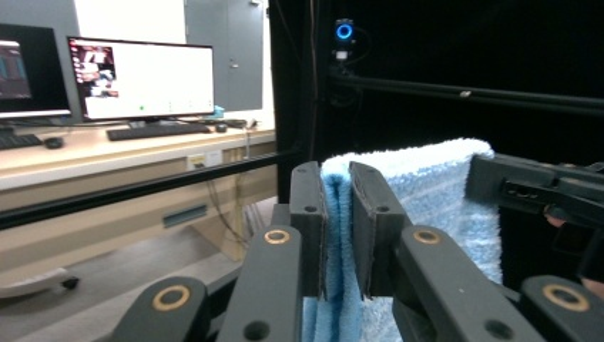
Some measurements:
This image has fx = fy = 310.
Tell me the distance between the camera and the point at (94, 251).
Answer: About 49in.
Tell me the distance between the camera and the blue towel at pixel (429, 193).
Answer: About 6in.
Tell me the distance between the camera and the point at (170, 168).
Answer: About 52in.
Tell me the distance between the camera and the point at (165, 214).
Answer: About 55in.
